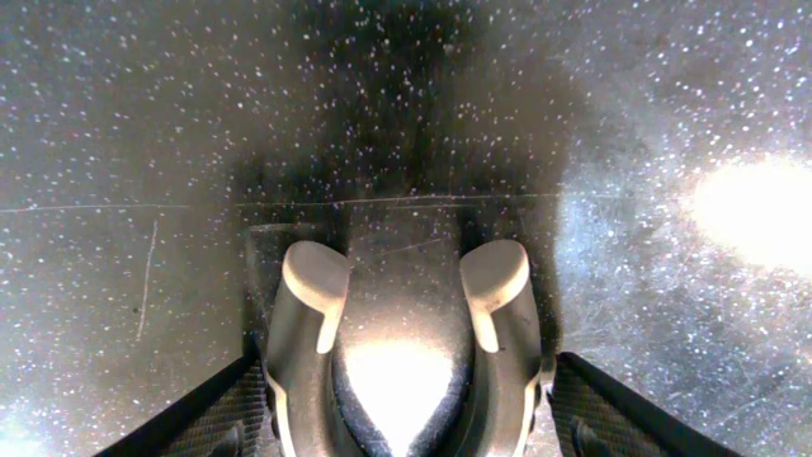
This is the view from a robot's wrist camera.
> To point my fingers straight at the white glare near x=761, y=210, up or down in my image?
up
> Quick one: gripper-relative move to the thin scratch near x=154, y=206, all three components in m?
left: 0.046 m / up: 0.045 m / back: 0.002 m
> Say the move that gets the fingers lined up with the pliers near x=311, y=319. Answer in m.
left: 0.015 m / up: 0.026 m
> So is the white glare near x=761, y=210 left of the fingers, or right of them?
right
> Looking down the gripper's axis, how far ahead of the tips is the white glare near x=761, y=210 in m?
approximately 0.013 m
